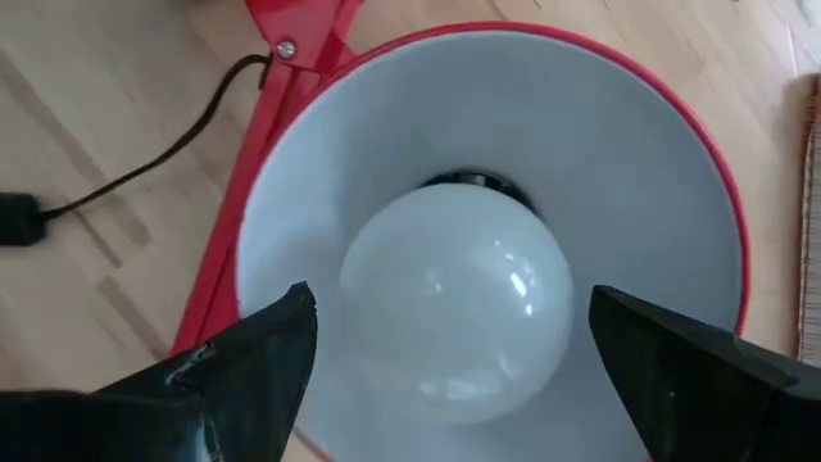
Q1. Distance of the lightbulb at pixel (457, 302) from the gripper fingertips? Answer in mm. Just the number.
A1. 8

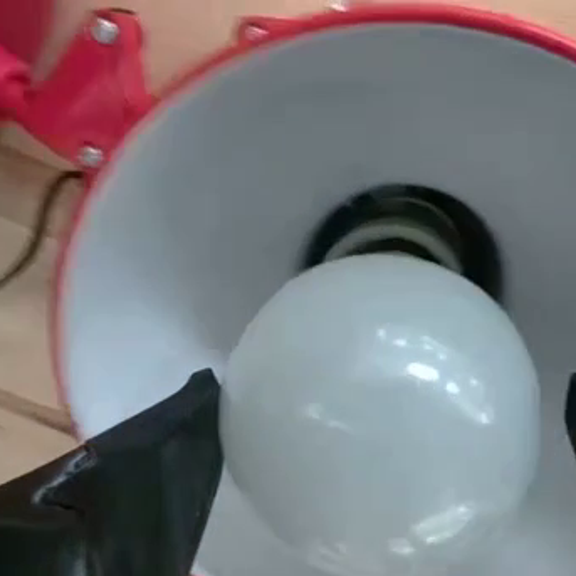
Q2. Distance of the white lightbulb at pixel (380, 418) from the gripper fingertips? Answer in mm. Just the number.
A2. 23

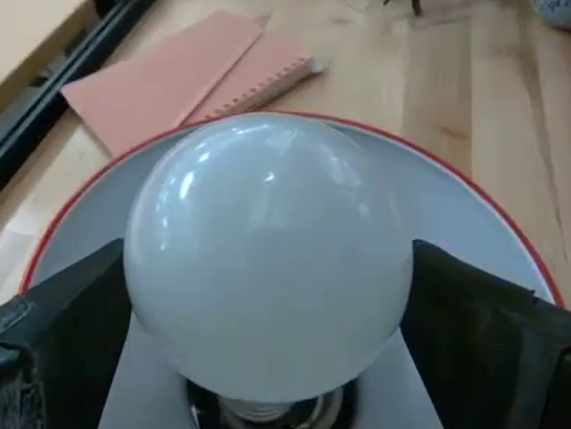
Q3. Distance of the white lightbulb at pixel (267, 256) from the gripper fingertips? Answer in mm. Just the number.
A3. 28

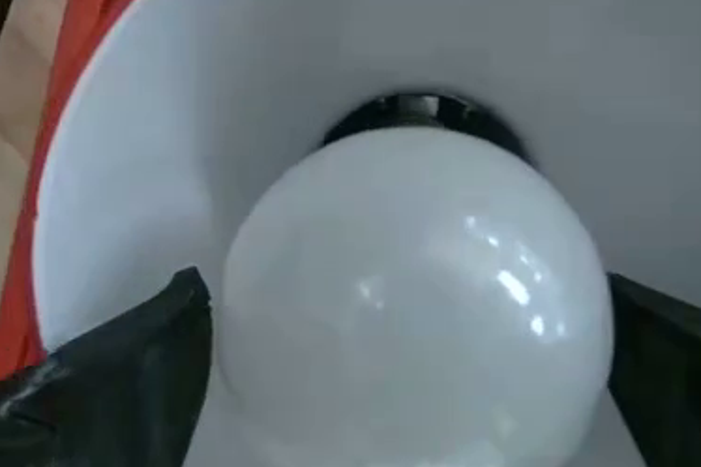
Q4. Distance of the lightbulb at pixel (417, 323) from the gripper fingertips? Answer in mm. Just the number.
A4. 27

